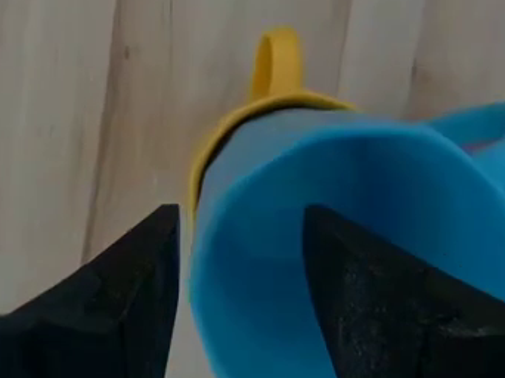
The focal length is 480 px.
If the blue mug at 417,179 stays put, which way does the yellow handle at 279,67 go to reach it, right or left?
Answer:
right
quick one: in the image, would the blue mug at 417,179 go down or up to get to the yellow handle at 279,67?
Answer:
up
